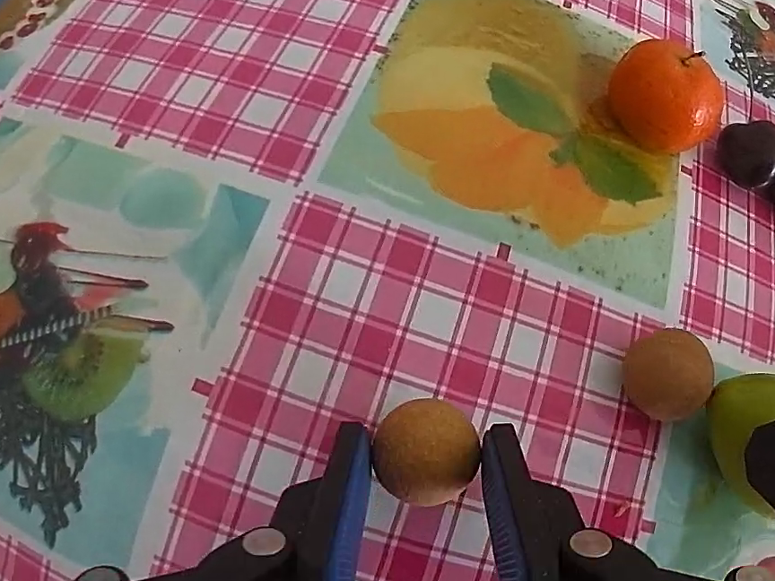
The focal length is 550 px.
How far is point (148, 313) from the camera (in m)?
0.136
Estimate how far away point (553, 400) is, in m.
0.146
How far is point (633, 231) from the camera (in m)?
0.168
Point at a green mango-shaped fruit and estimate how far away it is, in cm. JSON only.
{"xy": [746, 400], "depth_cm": 13.3}
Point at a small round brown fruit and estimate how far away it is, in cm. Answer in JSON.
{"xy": [427, 445], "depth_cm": 11.5}
